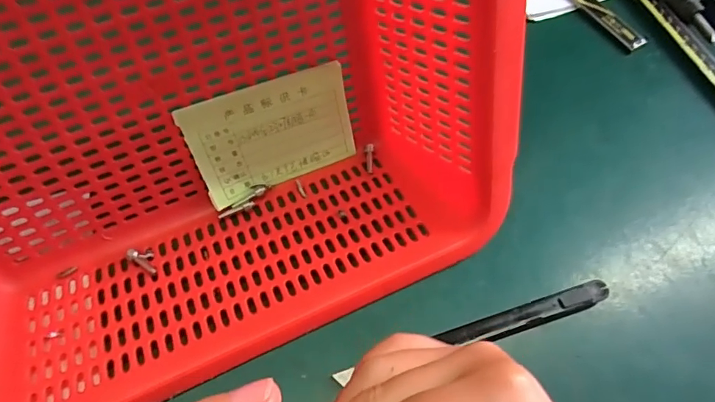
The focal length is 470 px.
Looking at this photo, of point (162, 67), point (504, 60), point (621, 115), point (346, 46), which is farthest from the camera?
point (621, 115)

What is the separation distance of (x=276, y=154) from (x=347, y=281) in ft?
0.300

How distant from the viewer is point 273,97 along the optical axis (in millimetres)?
269

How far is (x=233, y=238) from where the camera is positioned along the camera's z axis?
279 millimetres

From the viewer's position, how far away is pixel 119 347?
243 millimetres

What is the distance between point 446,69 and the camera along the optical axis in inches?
8.98

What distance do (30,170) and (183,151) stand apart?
7.4 centimetres

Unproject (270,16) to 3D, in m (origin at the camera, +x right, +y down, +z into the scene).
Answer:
(-0.045, -0.096, 0.245)

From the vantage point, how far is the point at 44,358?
241 mm

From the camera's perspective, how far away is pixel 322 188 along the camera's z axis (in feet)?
0.977

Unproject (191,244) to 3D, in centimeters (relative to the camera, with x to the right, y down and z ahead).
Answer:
(-9.8, 2.6, 27.9)

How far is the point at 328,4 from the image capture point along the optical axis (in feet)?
0.835

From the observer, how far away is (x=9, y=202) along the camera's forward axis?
0.802 feet

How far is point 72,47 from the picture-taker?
218 millimetres

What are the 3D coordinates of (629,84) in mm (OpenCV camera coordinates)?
(198, -85, 342)

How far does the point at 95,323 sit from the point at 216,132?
0.402ft

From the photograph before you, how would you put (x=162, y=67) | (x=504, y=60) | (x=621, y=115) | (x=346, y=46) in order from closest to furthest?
(x=504, y=60)
(x=162, y=67)
(x=346, y=46)
(x=621, y=115)

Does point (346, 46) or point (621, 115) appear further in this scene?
point (621, 115)

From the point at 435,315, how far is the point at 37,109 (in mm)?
229

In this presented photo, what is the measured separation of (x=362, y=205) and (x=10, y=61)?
18.8 centimetres

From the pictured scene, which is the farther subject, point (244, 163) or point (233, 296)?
point (244, 163)

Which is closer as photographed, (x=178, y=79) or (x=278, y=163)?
(x=178, y=79)

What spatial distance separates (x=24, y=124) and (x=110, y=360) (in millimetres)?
124
